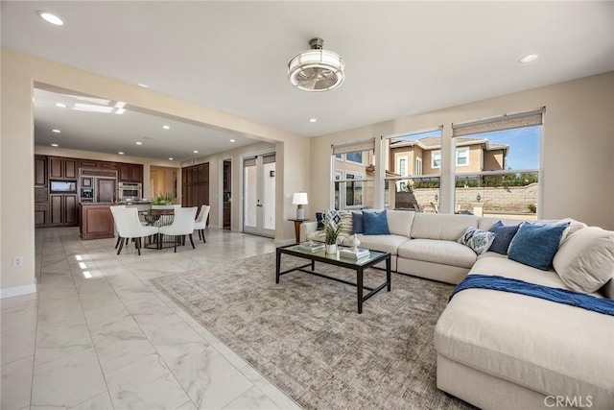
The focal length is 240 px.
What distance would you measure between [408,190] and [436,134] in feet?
3.65

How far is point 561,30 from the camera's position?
2.22 meters

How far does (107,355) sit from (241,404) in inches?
43.4

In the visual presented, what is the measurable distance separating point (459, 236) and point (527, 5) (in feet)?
8.64

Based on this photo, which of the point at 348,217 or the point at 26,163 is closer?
the point at 26,163

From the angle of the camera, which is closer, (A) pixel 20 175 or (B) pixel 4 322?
(B) pixel 4 322

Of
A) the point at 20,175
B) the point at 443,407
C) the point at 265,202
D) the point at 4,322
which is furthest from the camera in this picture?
the point at 265,202

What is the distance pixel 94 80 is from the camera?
309 centimetres

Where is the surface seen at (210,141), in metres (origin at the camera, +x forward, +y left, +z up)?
(6.76, 2.69, 1.77)

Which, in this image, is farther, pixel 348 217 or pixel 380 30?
pixel 348 217

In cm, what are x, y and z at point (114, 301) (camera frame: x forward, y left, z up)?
(255, 203, -101)

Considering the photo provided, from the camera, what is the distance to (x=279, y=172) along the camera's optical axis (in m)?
5.80

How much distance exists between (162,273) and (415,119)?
493 cm

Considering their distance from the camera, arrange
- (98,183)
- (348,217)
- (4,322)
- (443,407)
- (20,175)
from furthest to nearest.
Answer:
(98,183) > (348,217) > (20,175) > (4,322) > (443,407)

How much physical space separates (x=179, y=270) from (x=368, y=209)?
11.9 ft

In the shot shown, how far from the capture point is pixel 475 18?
6.82 feet

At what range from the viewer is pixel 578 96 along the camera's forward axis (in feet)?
10.2

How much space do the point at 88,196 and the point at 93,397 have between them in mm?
9736

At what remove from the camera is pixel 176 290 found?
285 cm

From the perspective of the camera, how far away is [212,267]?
148 inches

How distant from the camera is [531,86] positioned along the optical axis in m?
3.36

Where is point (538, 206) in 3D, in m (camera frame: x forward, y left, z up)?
(3.48, -3.34, -0.03)

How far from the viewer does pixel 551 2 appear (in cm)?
191
